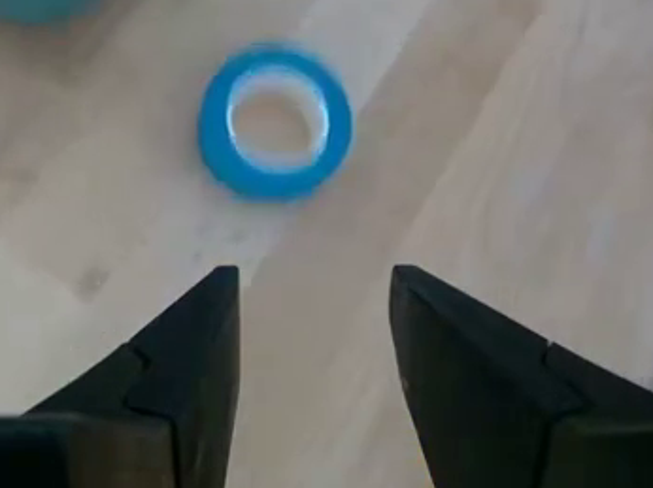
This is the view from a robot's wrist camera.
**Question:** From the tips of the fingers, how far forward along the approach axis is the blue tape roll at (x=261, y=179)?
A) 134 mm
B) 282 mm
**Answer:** A

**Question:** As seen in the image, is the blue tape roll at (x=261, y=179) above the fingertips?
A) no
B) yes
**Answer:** B

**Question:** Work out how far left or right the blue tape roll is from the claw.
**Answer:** Left 8 mm.

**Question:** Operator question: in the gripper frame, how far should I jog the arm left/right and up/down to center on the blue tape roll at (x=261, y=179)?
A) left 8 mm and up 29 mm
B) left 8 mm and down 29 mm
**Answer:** B

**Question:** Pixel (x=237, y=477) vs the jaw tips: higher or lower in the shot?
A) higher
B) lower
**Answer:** B

